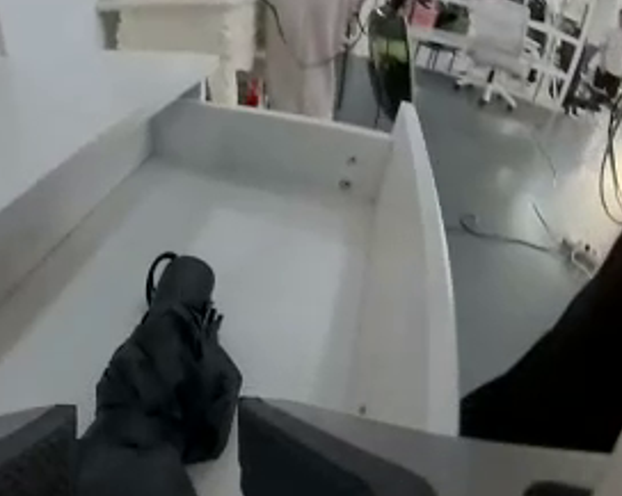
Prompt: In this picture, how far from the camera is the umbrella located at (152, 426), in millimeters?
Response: 154 mm

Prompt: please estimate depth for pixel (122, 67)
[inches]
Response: 12.3 in

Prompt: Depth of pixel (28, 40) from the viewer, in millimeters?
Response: 550 mm

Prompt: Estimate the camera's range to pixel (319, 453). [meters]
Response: 0.072 m

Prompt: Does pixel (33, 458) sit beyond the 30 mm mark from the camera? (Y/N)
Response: Y

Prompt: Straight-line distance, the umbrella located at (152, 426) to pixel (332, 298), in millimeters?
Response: 195 mm

